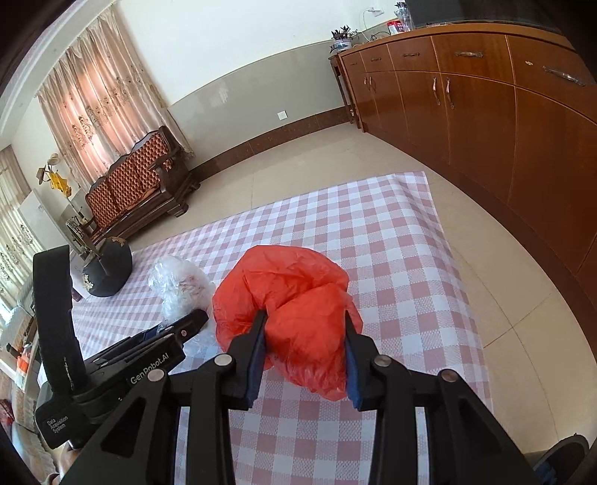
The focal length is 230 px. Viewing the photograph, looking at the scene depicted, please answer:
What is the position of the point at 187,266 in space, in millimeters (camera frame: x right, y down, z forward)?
(-102, 8, 187)

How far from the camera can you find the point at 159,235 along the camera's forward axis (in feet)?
5.79

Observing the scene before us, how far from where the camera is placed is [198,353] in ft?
0.65

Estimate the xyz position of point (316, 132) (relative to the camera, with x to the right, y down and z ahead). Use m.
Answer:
(0.163, -1.334, 2.193)

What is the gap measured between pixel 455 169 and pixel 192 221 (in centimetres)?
178.1

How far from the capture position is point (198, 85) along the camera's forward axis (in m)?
1.66

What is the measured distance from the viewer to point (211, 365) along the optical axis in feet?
0.23

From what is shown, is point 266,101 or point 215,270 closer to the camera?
point 215,270

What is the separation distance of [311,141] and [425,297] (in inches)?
85.68

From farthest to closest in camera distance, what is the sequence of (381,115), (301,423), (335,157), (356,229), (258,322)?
(335,157), (381,115), (356,229), (301,423), (258,322)

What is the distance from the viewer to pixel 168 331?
5.63 inches

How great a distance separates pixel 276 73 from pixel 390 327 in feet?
8.03

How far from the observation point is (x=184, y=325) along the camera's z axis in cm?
16.2

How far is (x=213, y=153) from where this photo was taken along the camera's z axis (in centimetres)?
221.3

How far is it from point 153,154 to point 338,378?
104.43 inches

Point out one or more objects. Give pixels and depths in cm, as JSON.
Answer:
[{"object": "crumpled red plastic bag", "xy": [294, 298], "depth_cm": 11.2}]

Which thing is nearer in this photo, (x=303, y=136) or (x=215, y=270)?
(x=215, y=270)

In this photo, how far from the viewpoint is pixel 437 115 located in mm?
751
